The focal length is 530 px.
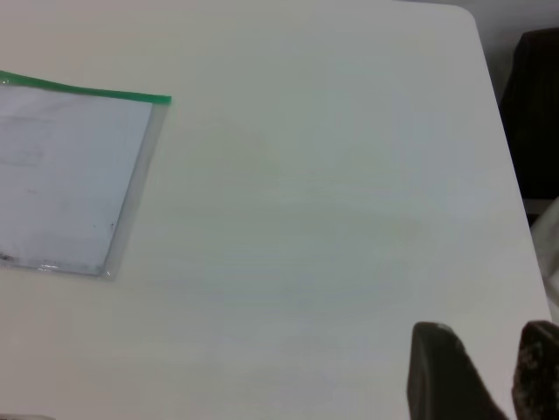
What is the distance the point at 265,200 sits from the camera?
1.817ft

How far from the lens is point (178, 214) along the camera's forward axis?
1.766ft

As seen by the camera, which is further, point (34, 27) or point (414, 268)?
point (34, 27)

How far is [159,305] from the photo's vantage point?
1.595 feet

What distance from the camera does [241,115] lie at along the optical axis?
24.20 inches

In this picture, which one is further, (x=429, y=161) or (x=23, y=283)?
(x=429, y=161)

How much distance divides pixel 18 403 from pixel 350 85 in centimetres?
48.4

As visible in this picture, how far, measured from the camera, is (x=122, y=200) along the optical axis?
1.779 feet

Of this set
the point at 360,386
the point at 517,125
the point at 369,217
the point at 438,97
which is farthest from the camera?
the point at 517,125

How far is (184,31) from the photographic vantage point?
2.243ft

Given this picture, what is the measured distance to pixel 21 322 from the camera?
1.543ft

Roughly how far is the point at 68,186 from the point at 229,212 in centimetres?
16.6

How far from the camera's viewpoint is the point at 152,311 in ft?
1.583

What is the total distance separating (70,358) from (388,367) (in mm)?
274

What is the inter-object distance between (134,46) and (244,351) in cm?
40.9

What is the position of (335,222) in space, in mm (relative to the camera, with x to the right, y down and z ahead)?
(63, 8, 545)

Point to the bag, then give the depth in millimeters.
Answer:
[71, 175], 555 millimeters

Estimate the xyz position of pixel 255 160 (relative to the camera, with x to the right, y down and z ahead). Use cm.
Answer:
(-2.1, -5.9, 58.1)
